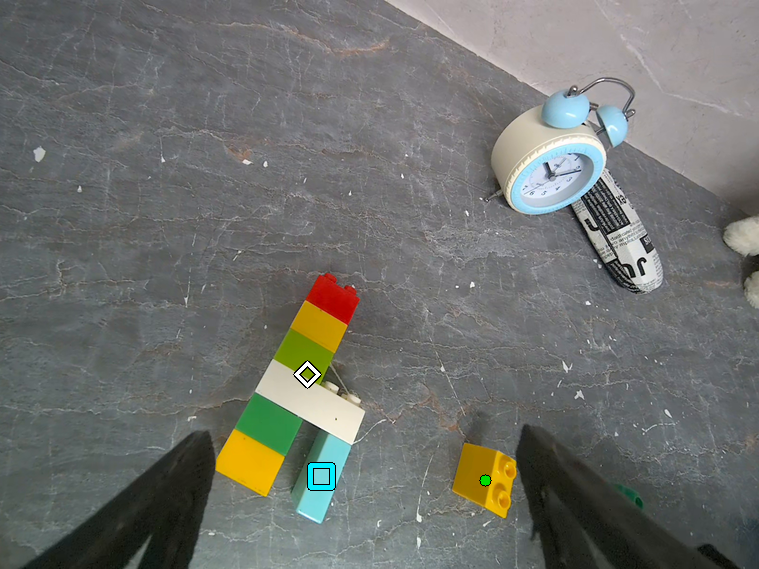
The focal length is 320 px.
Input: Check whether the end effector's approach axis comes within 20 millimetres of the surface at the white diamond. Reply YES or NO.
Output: NO
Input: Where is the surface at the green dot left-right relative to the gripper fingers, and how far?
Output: 75 millimetres to the right
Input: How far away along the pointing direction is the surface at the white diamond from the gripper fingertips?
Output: 82 millimetres
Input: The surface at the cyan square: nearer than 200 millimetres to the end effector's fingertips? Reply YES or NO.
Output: YES
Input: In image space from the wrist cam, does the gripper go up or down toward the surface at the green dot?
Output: Down
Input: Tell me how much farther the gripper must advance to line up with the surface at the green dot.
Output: 63 millimetres
